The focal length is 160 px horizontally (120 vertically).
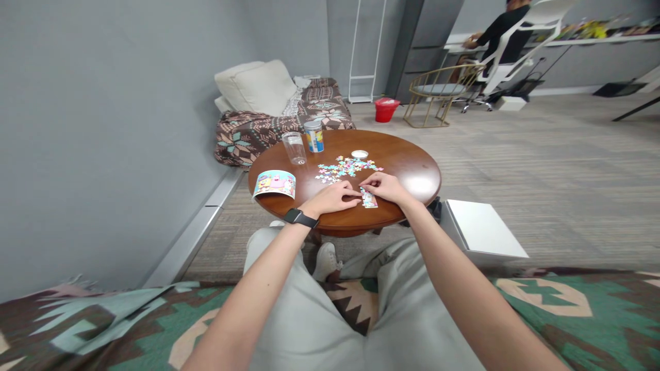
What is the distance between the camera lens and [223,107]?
109.0 centimetres

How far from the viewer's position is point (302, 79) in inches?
92.24

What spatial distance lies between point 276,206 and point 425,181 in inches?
15.75

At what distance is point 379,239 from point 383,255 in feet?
1.353

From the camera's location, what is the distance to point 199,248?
2.910ft

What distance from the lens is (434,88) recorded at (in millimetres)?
1615

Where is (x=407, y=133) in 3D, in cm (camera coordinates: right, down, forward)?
(92.2, -81.1, 184.6)

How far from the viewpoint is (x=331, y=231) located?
677 millimetres

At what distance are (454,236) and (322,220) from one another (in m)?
0.757

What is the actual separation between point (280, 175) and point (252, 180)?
0.356ft

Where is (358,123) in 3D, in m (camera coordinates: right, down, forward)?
(0.428, -1.145, 2.207)

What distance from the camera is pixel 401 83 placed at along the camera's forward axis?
8.319 feet

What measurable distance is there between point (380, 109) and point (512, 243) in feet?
6.853

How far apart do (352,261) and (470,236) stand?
594mm

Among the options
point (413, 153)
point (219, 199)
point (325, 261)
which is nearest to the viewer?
point (413, 153)

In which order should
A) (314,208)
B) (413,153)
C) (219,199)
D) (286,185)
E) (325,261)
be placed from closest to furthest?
1. (314,208)
2. (286,185)
3. (413,153)
4. (325,261)
5. (219,199)

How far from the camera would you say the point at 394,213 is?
362 mm

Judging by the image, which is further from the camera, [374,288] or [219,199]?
[219,199]

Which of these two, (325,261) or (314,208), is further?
(325,261)

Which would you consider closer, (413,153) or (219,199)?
(413,153)

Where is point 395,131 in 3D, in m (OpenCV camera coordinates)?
(0.806, -0.858, 1.890)

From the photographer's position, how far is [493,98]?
254.0 centimetres

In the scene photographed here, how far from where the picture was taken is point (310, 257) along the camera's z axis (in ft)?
2.687
